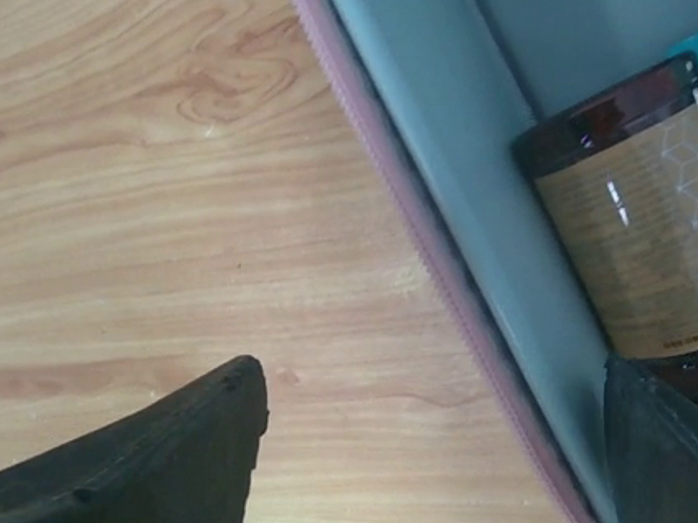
I need to know: is the surface at [368, 380] nearer the camera than the surface at [601, 225] is?
Answer: No.
I need to know: is the surface at [216, 383] nearer the camera than the surface at [370, 475] is?
Answer: Yes.
I need to know: is the surface at [368, 88] nearer the camera than the surface at [522, 510] is?
Answer: Yes.
What depth does the camera see the surface at [548, 142] at in cm? Leave out the unit.
Answer: 14.9
Next, the distance between the surface at [522, 510] and the surface at [548, 142]. Answer in cm. Leave out the unit.
Answer: 14.0
For the log: distance between the surface at [370, 475] and the surface at [216, 383] in cm? Leave out the unit.
Answer: 14.2
